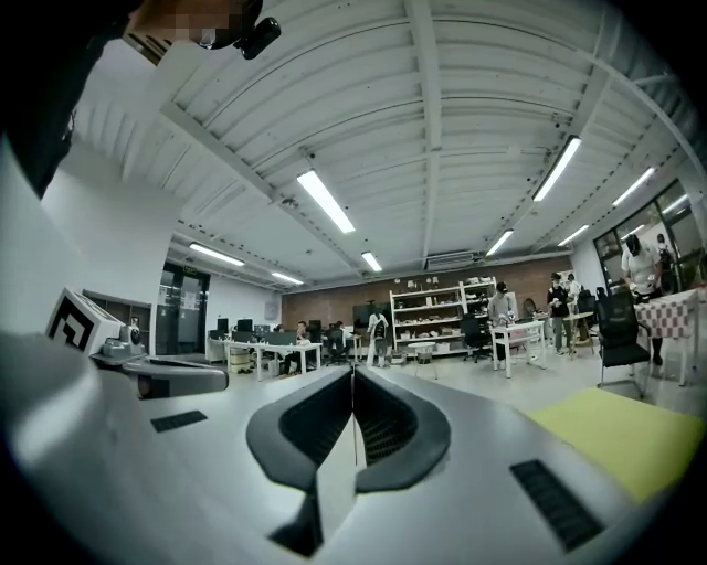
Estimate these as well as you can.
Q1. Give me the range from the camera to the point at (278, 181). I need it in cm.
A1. Roughly 182.5 cm from the viewpoint.

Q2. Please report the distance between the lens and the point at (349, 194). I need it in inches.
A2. 86.5 in, roughly.

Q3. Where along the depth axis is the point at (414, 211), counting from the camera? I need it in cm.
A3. The camera is 258.6 cm from the point at (414, 211).

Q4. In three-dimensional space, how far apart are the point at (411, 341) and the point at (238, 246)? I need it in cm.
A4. roughly 480.4 cm

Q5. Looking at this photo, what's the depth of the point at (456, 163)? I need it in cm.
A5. Around 162.0 cm.

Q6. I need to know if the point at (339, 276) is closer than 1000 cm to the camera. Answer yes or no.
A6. Yes.

